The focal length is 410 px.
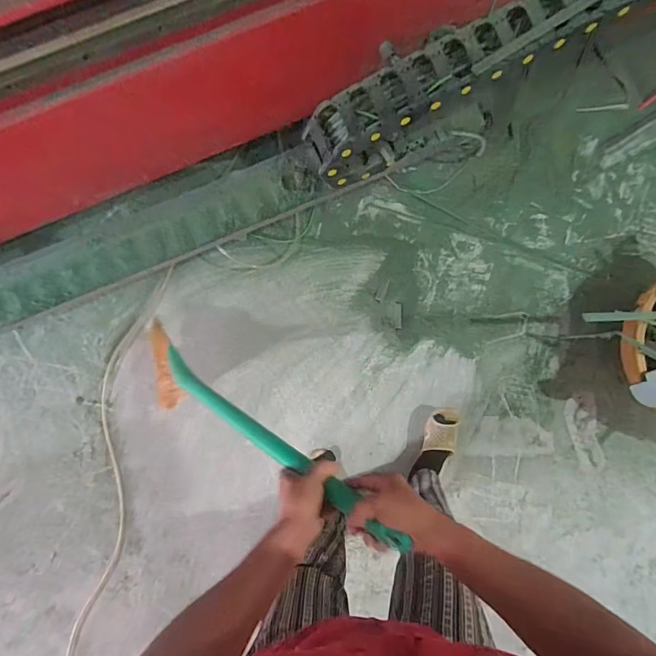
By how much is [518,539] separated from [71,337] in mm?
1348

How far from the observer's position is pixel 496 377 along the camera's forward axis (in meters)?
1.116

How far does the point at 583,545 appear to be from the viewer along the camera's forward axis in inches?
41.86

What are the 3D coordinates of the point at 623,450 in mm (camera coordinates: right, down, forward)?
(845, 349, 1085)

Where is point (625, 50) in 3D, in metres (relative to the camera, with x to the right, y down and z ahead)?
(0.831, -0.767, 1.139)

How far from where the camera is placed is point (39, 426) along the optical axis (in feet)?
3.815

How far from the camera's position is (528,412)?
1.107 metres

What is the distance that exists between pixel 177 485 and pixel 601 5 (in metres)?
1.435

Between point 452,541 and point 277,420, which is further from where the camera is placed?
point 277,420

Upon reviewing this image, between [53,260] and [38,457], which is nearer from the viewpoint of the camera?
[53,260]

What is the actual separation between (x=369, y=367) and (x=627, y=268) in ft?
2.610

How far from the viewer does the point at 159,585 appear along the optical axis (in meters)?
1.101

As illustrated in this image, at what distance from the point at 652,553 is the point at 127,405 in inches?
60.51

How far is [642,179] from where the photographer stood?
1163 millimetres

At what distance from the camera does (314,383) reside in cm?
113.7

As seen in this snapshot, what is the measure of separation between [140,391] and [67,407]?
194 mm

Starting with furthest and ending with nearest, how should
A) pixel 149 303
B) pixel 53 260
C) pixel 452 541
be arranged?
pixel 149 303 > pixel 53 260 > pixel 452 541

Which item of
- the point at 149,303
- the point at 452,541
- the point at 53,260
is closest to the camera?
the point at 452,541

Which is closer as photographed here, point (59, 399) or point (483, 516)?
point (483, 516)

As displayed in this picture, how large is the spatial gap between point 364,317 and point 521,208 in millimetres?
552

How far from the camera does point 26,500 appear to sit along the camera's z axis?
115.3cm

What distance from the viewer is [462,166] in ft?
3.854

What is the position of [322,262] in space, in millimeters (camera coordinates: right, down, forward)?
(-8, -178, 1174)
